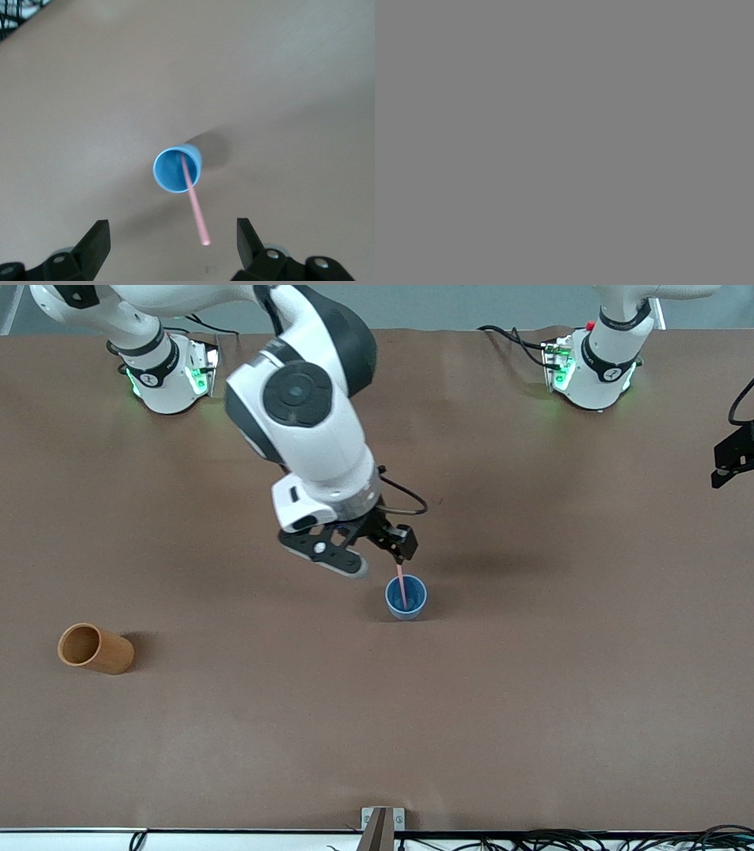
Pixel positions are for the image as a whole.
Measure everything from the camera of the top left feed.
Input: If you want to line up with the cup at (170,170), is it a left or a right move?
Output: Left, as far as I can tell.
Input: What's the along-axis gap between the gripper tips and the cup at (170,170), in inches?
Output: Estimated 11 in.
